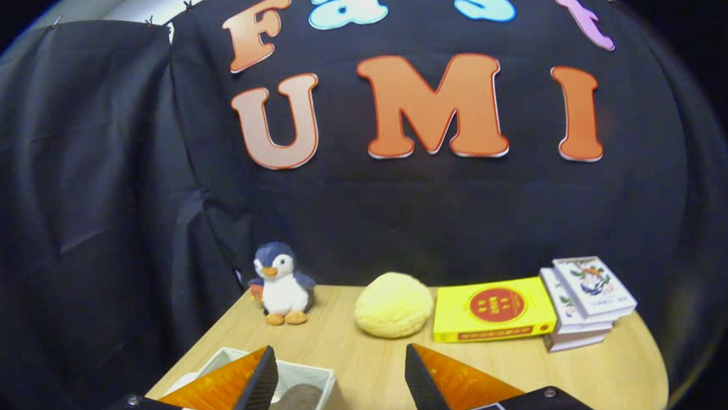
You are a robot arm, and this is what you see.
Question: Where in the image can you see a yellow box? (Use "skip" if it's out of view.)
Answer: (493, 309)

Question: Work out how far pixel (300, 273) is from the plush penguin seen at (284, 281). (Use "skip" if it's out of view.)
Answer: Roughly 0.046 meters

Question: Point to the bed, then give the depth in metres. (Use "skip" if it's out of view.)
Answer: skip

Question: distance pixel (207, 310) and the round yellow plush seen at (394, 304)
(Use "skip" if it's out of view.)
Answer: Roughly 0.821 meters

